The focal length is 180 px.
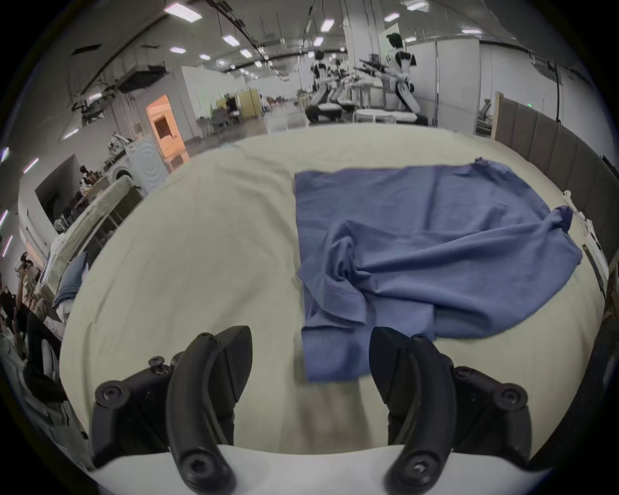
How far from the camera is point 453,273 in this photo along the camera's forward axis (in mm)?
152

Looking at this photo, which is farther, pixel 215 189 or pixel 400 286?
pixel 215 189

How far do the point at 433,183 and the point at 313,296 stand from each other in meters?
0.289

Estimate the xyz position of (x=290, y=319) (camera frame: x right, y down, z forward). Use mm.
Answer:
(-17, 62, 153)

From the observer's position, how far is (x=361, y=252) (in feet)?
0.615

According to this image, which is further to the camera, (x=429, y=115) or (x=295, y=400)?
(x=429, y=115)

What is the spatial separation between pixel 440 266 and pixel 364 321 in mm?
104

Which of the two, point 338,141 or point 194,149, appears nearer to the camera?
point 338,141

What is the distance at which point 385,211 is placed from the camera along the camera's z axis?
0.230m

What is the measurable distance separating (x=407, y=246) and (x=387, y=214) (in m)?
0.060

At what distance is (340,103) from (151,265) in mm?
4970

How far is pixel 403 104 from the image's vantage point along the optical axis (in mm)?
1852

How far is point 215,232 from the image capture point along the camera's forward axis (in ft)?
0.846

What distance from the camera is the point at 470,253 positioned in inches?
6.14

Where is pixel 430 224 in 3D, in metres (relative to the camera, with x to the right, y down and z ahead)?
(0.157, -0.031, 0.204)

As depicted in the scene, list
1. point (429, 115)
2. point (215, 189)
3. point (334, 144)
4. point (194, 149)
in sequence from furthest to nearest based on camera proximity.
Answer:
point (194, 149) → point (429, 115) → point (334, 144) → point (215, 189)

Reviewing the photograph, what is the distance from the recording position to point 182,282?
0.199 meters

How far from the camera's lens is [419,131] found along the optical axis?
0.614 meters

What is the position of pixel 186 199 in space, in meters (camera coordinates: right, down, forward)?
(-0.303, -0.120, 0.376)

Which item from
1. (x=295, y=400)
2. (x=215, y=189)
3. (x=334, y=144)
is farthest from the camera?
(x=334, y=144)

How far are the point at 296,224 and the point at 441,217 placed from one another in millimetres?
203

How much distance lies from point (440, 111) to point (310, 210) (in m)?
3.744

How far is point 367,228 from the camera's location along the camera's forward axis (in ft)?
0.668
